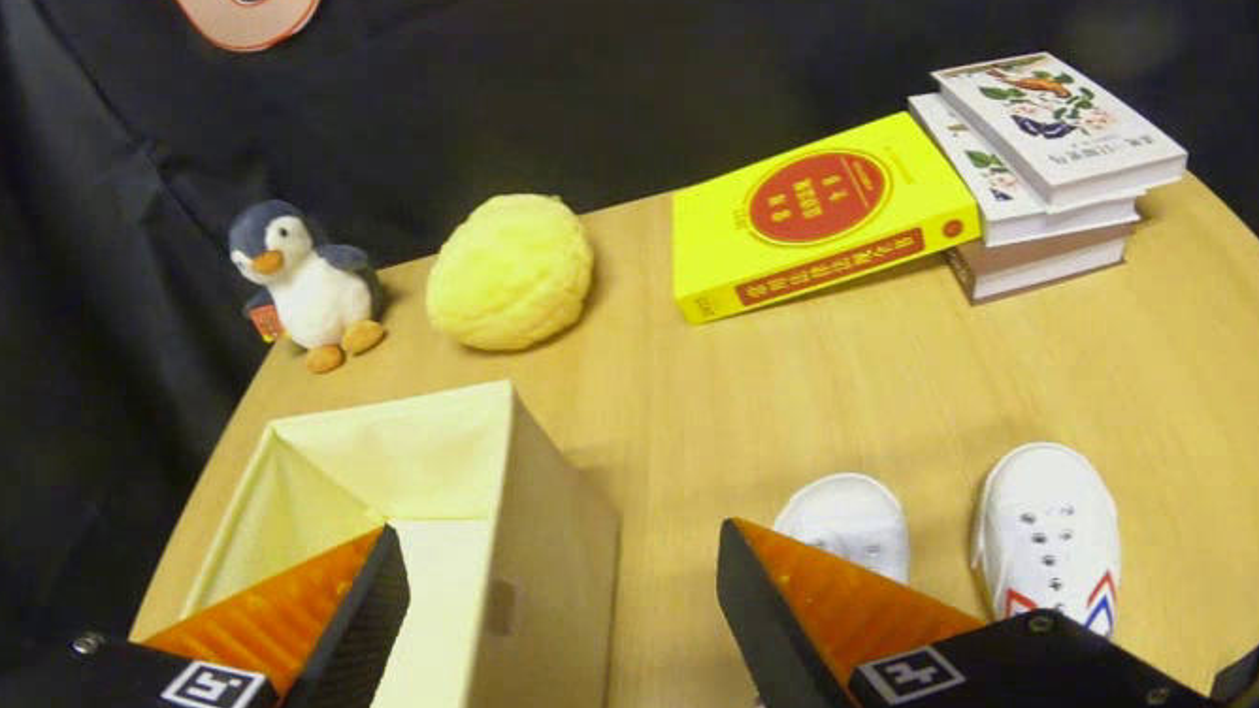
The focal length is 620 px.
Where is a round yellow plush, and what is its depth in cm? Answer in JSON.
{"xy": [511, 266], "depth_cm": 52.7}
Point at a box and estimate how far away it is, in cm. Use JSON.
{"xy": [856, 206], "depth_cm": 46.2}
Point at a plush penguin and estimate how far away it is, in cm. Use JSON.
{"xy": [319, 281], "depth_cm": 66.1}
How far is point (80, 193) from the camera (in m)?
0.809
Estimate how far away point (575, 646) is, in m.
0.271
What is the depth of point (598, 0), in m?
0.625
